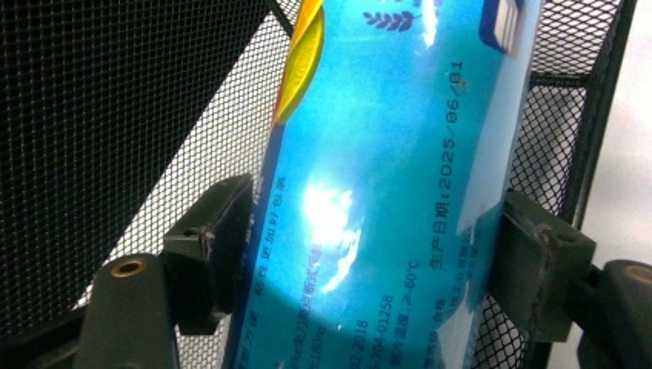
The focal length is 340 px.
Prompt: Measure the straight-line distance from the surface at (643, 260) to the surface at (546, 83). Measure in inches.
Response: around 3.6 inches

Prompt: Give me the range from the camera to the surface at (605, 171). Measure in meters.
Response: around 0.143 meters

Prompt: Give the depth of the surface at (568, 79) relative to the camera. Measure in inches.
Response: around 6.4 inches

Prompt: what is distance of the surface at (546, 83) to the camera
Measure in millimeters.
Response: around 168 millimeters

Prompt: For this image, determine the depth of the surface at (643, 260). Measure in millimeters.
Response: around 125 millimeters

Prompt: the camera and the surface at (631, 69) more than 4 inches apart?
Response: yes

